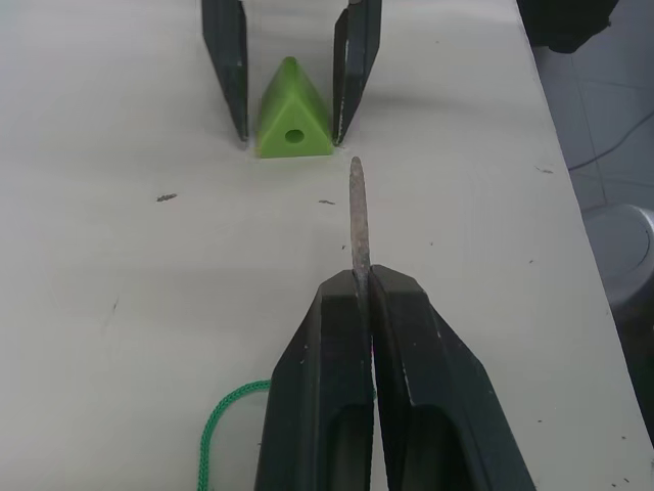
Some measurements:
Who is nearer to the camera, the surface at <217, 148> or the surface at <111, 364>? Answer in a sentence.
Comparing how far the surface at <217, 148> and the surface at <111, 364> are from the camera, the nearer is the surface at <111, 364>.

Measure the straight-line distance from the surface at <194, 471> to the surface at <273, 146>. Answer in a sentence.
The distance of the surface at <194, 471> from the surface at <273, 146> is about 4.9 inches.

is the surface at <266, 294> further away than 14 inches from cam
True or false?
False.

What's the range from the camera to the surface at <175, 399>? Answer in a sentence.
From the viewpoint of this photo, the surface at <175, 399> is 4.9 inches away.

What depth would a depth sensor at the camera report for the surface at <184, 401>? Answer in a sentence.
Relative to the camera, the surface at <184, 401> sits at a depth of 4.9 inches.

what is distance of the surface at <273, 146> to the camera
Answer in a sentence.
The distance between the lens and the surface at <273, 146> is 6.8 inches.

Tell me how far into the scene the surface at <194, 471> sits, measured from the camera. Answer in a sentence.
The surface at <194, 471> has a depth from the camera of 4.5 inches.

Can you estimate how far the surface at <266, 294> is from the surface at <184, 401>? Answer in a sentence.
The segment joining the surface at <184, 401> and the surface at <266, 294> has a length of 1.7 inches.

